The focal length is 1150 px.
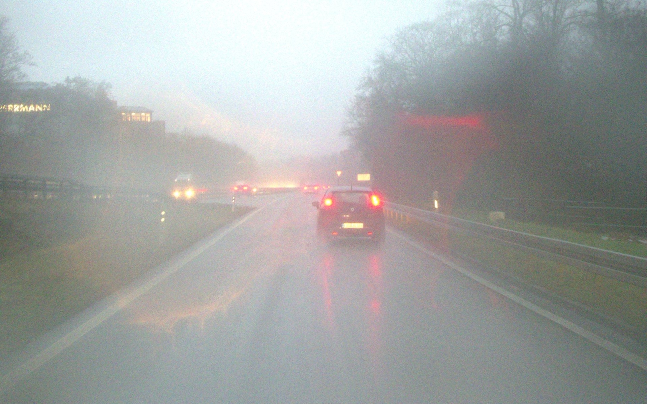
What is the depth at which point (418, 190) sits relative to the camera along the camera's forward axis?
30.0 m

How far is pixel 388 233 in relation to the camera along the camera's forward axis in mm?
27353

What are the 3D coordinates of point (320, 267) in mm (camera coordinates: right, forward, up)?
(-21, 27423, -1633)

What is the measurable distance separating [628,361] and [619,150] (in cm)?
3147

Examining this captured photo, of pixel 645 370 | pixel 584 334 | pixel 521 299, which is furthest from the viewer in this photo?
pixel 521 299

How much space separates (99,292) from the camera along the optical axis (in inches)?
636

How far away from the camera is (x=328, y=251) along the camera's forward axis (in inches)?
1077

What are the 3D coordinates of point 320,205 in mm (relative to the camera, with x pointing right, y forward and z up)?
(-28, 27402, -188)

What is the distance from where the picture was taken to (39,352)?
10.2m

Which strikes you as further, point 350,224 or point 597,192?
point 597,192

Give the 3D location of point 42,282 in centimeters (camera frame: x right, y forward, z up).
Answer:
(-420, 1739, -127)

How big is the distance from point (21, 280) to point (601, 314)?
28.7 ft

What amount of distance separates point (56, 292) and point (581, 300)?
706 cm

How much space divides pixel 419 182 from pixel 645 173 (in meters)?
11.4

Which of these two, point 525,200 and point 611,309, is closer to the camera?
point 611,309

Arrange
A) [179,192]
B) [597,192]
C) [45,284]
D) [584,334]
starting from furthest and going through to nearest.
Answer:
[597,192]
[179,192]
[45,284]
[584,334]

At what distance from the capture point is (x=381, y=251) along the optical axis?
2736 cm

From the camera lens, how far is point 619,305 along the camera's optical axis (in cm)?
1343

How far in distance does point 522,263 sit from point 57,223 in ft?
55.4

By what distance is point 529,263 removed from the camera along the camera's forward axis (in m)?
19.8

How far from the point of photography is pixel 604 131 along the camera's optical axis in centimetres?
4055

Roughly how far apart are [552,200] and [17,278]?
1042 inches

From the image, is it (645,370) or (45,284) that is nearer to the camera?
(645,370)
